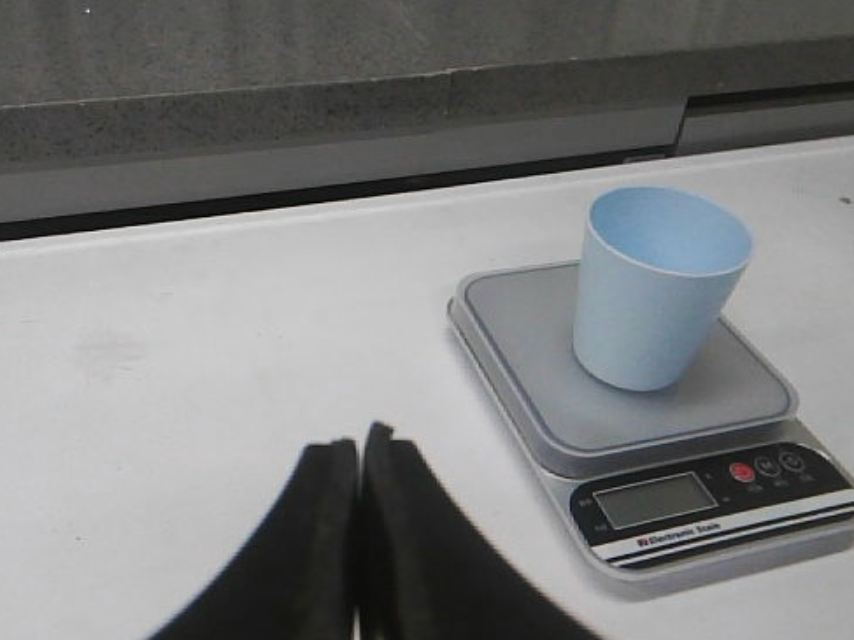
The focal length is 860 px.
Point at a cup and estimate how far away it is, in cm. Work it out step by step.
Location: (665, 255)
Edge pixels: (638, 390), (678, 190)
Span in pixels = sqrt((678 - 638)**2 + (390 - 190)**2) = 204 px
Actual span ~ 10.1 cm
Depth = focal length * actual span / span in pixels = 860 * 10.1 / 204 = 42.6 cm
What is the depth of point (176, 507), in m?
0.410
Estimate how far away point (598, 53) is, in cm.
63.9
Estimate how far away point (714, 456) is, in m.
0.424
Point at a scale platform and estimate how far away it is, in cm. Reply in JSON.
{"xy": [681, 479], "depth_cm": 41.2}
